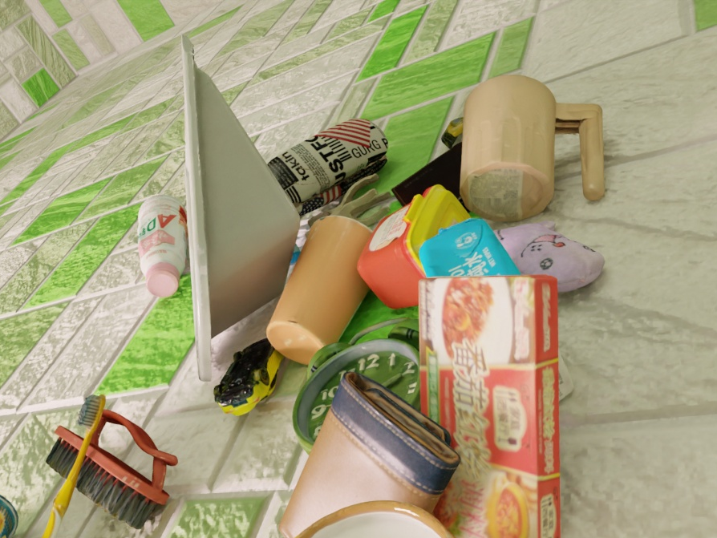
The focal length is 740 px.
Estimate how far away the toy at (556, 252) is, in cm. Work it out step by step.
Opposite edges: (499, 229), (586, 286)
Actual size parallel to the image plane ~ 8.0 cm
Size in the image = sqrt((586 - 499)**2 + (286 - 229)**2) = 104 px
Distance = focal length * actual size / size in the image = 740 * 8.0 / 104 = 56.9 cm
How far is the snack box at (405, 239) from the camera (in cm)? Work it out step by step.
Opposite edges: (443, 186), (377, 296)
Actual size parallel to the image plane ~ 11.0 cm
Size in the image = sqrt((443 - 377)**2 + (296 - 186)**2) = 128 px
Distance = focal length * actual size / size in the image = 740 * 11.0 / 128 = 63.6 cm
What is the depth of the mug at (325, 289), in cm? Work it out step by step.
Opposite edges: (356, 220), (294, 361)
Actual size parallel to the image plane ~ 13.9 cm
Size in the image = sqrt((356 - 294)**2 + (361 - 220)**2) = 154 px
Distance = focal length * actual size / size in the image = 740 * 13.9 / 154 = 66.8 cm
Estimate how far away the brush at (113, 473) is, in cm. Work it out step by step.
Opposite edges: (57, 427), (166, 506)
Actual size parallel to the image plane ~ 11.3 cm
Size in the image = sqrt((166 - 57)**2 + (506 - 427)**2) = 135 px
Distance = focal length * actual size / size in the image = 740 * 11.3 / 135 = 61.9 cm
